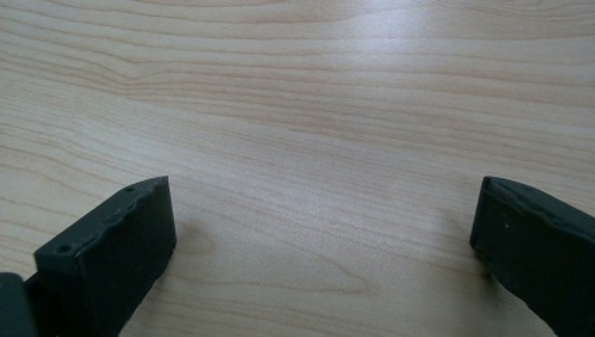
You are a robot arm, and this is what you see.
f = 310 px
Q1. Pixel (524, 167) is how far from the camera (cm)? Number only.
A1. 10.9

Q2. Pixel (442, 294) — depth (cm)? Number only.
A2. 9.1

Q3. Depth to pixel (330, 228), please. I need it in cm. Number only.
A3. 10.0

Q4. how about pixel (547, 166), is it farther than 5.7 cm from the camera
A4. yes

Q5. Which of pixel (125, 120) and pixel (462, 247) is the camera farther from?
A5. pixel (125, 120)

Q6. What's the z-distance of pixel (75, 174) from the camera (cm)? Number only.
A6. 10.8

